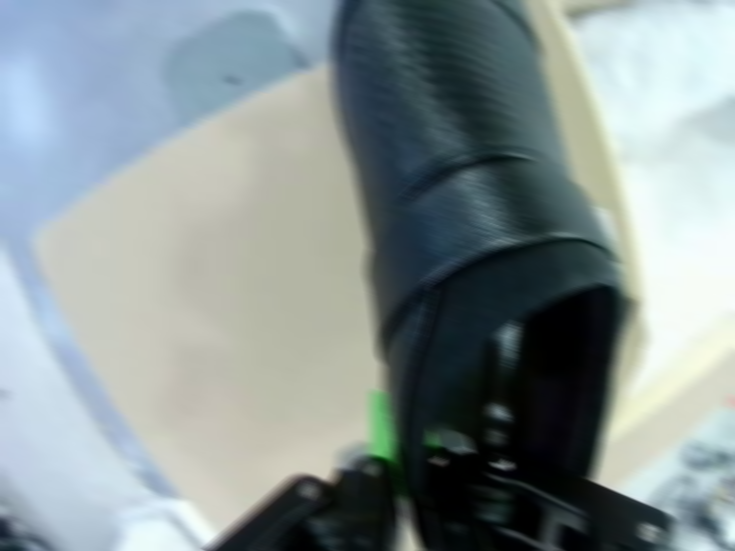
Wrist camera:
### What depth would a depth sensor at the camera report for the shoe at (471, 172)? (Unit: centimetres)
9.4

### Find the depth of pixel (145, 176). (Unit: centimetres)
29.3

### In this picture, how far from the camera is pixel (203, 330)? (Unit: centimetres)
33.7

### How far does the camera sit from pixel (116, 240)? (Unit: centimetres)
30.4

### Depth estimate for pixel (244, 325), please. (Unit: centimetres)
34.0

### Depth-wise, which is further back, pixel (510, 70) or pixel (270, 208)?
pixel (270, 208)

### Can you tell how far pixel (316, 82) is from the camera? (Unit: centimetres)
29.0

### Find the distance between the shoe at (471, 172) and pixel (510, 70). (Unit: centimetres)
4.1

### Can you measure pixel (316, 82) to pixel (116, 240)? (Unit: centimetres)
21.1

